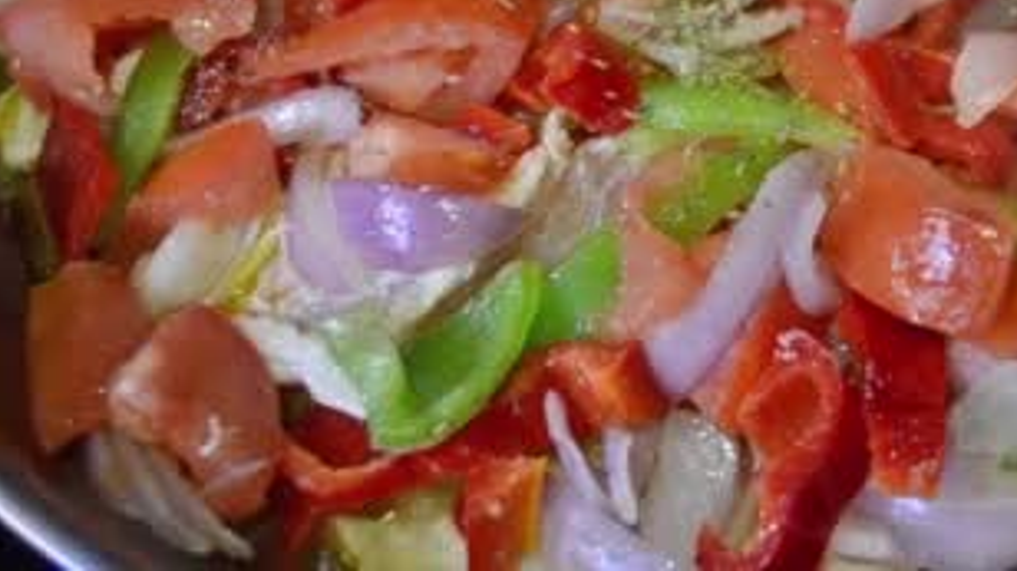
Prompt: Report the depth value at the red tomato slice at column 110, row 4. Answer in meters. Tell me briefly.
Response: Close to 0.474 metres.

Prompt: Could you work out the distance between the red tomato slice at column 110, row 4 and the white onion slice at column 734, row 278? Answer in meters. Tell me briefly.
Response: Roughly 0.118 metres in a straight line.

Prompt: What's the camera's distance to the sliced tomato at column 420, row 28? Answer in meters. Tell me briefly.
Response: Looks like 0.472 metres.

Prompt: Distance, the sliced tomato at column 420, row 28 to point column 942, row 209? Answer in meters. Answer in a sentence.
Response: I'd say 0.094 metres.

